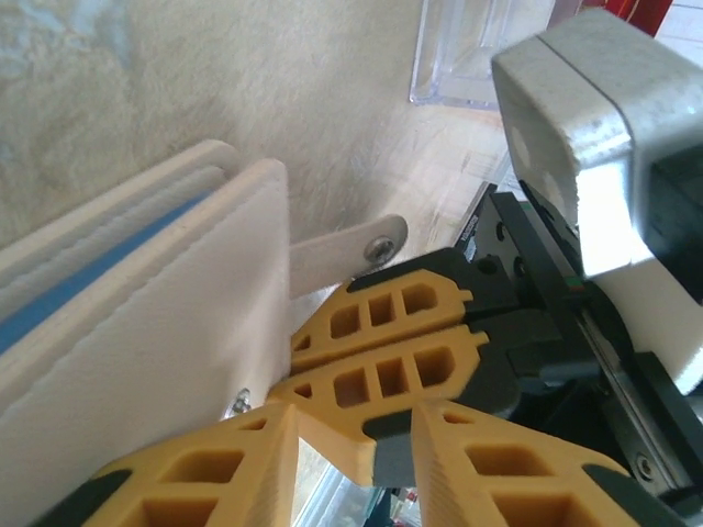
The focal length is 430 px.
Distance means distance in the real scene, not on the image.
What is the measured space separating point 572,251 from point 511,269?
0.72 inches

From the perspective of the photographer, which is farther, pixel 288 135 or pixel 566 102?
pixel 288 135

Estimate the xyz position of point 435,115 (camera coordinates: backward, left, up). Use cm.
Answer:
(-21.2, -4.4, 7.2)

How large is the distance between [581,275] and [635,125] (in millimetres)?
68

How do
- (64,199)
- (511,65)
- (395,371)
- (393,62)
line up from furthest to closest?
(393,62) → (395,371) → (511,65) → (64,199)

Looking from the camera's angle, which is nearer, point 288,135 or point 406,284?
point 288,135

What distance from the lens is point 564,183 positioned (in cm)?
8.5

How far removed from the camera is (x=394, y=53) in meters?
0.142

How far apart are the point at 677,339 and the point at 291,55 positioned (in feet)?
0.378

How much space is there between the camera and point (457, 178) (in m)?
0.325

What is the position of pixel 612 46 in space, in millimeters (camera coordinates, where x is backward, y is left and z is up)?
(-77, -48, 39)

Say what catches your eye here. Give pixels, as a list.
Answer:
- clear plastic case (461, 55)

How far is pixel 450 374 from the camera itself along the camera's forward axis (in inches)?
4.40

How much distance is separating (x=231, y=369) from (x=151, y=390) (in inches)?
0.95

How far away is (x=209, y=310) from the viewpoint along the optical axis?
8.2 centimetres

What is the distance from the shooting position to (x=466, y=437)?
0.072 metres

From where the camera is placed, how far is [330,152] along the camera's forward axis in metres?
0.127

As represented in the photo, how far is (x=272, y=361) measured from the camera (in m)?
0.115
